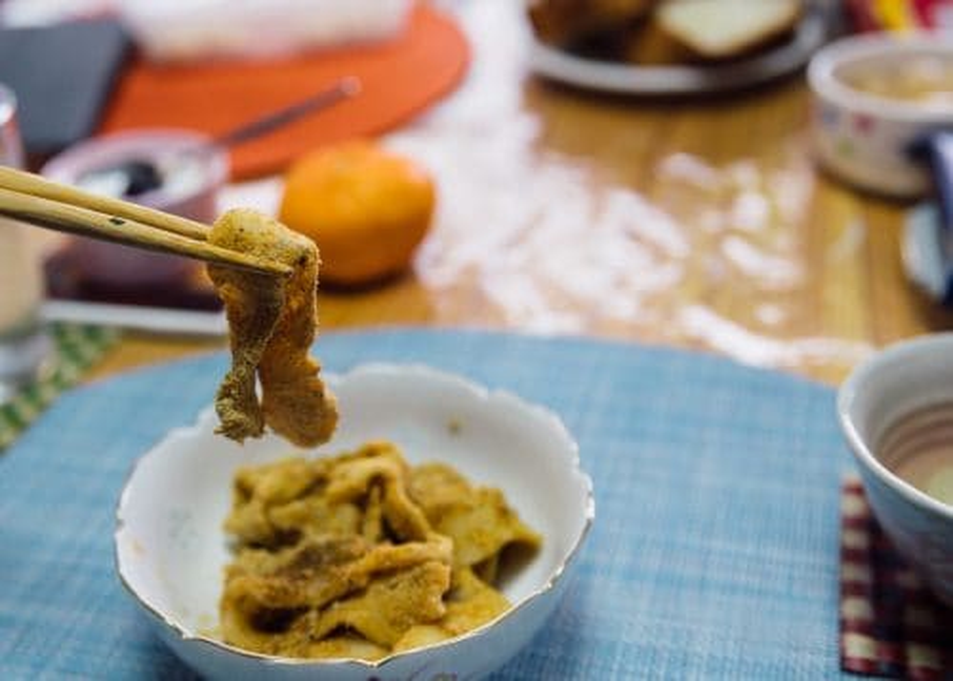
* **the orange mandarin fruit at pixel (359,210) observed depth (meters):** 0.69
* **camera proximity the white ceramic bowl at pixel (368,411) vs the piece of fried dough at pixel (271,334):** piece of fried dough
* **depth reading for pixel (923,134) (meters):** 0.74
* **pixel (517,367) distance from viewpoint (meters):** 0.65
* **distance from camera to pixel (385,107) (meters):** 0.87
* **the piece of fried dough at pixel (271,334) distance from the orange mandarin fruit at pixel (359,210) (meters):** 0.21
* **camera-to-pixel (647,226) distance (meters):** 0.76
